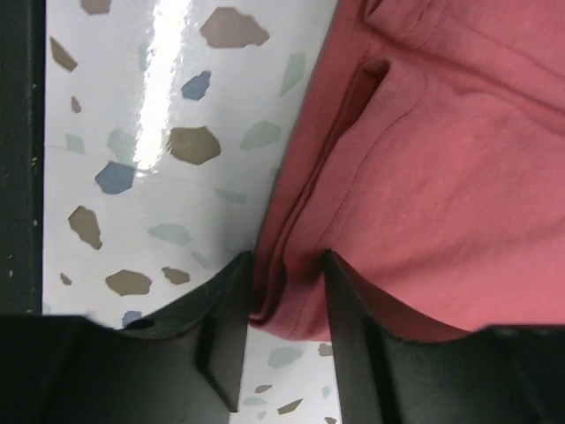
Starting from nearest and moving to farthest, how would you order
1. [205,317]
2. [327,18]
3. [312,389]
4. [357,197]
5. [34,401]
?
1. [34,401]
2. [205,317]
3. [327,18]
4. [357,197]
5. [312,389]

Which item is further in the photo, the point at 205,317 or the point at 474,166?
the point at 474,166

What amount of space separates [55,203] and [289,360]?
0.133m

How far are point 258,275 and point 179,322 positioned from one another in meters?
0.076

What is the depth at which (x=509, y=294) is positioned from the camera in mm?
167

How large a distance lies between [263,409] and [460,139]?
0.179 m

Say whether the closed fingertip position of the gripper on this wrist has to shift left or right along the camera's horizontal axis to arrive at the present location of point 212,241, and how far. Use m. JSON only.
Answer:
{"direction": "left", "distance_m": 0.031}

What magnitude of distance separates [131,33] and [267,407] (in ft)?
0.649

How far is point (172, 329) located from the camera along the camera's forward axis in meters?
0.069

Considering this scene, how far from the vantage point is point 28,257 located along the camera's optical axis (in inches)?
5.50

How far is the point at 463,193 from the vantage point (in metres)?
0.140

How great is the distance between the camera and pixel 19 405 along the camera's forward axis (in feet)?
0.096

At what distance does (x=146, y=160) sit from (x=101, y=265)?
53 millimetres

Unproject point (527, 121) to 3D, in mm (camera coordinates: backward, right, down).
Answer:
(-125, 87, -35)

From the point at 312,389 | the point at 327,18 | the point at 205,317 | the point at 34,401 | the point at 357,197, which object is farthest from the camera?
the point at 312,389

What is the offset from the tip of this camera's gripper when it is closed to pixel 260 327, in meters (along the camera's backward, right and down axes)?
(-0.001, -0.011, 0.030)

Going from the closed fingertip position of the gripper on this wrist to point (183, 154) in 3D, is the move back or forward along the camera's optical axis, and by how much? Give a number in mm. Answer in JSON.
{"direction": "back", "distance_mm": 22}

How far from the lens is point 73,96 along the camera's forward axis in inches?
4.51

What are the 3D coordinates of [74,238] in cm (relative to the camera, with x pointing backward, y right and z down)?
(-13.9, -8.7, 0.9)

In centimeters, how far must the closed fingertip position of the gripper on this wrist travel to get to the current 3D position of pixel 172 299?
5.6

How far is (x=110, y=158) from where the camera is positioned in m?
0.125

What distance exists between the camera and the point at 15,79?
11.0 centimetres

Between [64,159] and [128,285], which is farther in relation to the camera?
[128,285]

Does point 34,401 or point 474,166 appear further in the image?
point 474,166

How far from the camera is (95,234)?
139mm

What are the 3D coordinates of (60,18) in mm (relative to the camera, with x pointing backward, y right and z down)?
(-104, -69, -60)

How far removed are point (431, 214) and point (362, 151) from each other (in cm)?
4.6
